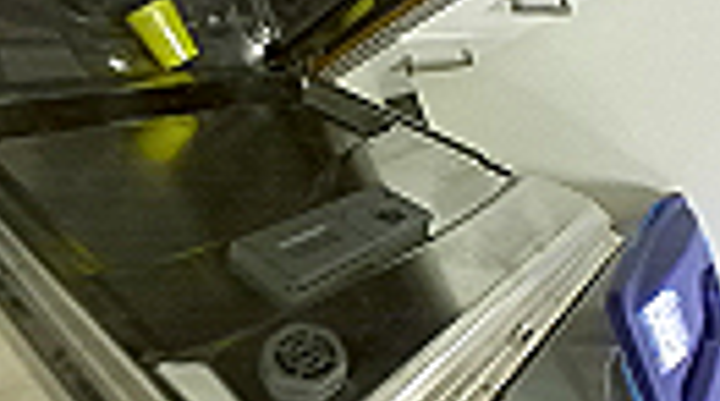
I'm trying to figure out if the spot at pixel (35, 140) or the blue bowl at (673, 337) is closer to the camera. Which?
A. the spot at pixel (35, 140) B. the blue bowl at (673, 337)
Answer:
A
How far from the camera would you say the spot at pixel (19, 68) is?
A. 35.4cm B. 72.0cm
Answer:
B
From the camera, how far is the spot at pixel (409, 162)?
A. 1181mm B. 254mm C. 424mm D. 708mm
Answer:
D
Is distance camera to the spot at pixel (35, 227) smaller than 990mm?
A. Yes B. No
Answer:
A
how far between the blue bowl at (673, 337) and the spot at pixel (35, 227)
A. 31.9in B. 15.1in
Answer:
A
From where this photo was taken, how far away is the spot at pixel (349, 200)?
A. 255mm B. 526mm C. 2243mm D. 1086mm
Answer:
B
